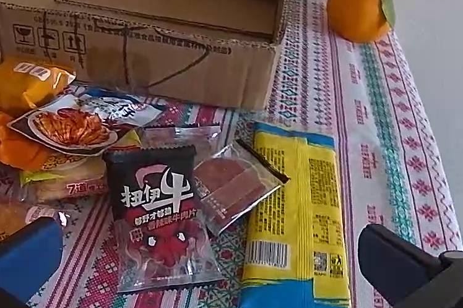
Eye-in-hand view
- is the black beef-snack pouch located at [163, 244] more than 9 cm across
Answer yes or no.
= No.
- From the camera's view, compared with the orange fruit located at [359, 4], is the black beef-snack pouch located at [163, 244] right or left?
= left
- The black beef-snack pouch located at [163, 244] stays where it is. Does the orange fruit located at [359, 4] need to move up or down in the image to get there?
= down
